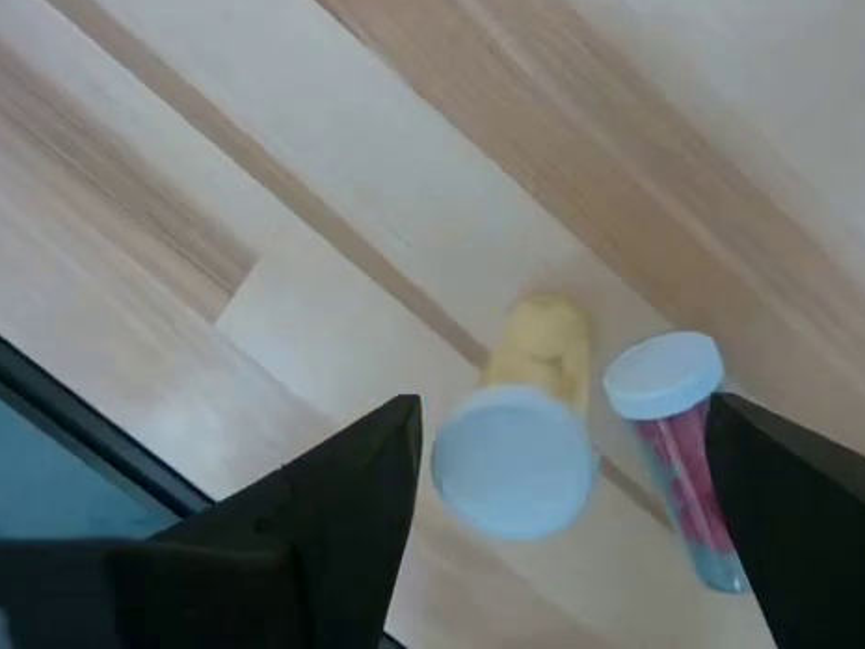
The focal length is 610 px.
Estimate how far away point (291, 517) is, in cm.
6.3
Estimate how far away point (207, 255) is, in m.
0.16
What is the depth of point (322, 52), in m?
0.14
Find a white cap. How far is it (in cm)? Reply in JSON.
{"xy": [665, 376], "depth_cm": 12.9}
